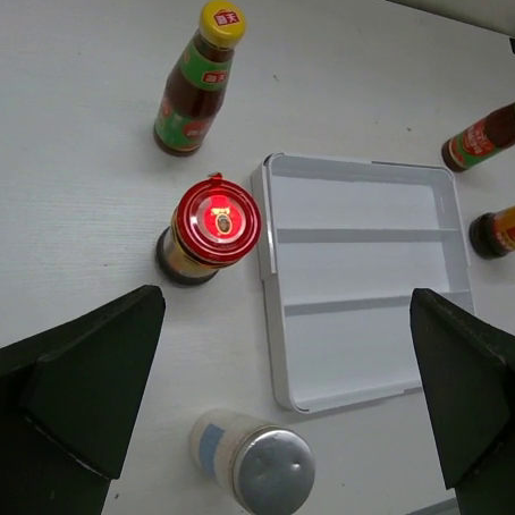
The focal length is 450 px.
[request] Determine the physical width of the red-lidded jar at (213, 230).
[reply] Roughly 0.059 m.
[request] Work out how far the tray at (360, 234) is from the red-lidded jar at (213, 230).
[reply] approx 0.243 m
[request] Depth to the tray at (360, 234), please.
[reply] Roughly 0.533 m.
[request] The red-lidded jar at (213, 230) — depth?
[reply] That's 0.332 m.
